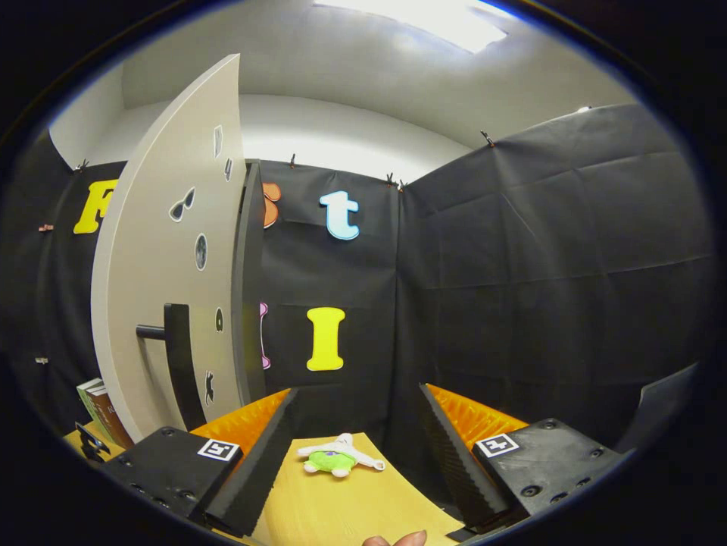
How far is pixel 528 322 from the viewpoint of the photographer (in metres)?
0.123

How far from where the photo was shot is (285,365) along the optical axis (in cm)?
18.6

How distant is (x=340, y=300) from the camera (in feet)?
0.711

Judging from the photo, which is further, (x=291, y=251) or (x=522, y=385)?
(x=291, y=251)

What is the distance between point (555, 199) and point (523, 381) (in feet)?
0.427

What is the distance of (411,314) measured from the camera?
0.225 metres

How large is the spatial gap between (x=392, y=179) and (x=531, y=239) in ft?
0.615

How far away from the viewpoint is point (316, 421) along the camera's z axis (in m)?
0.190

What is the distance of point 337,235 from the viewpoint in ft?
0.723

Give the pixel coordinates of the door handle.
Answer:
[176, 356]

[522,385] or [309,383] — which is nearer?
[522,385]

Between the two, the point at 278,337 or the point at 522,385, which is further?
the point at 278,337

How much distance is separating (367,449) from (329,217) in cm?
22.6

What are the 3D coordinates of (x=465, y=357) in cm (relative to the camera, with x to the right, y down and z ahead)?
(7.8, 7.2, 16.3)

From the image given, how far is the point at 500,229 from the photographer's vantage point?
0.148 meters

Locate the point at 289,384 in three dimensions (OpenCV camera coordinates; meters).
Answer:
(-0.064, 0.110, 0.185)

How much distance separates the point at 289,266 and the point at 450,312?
14.0 centimetres

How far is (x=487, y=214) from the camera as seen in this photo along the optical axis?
15.8 cm
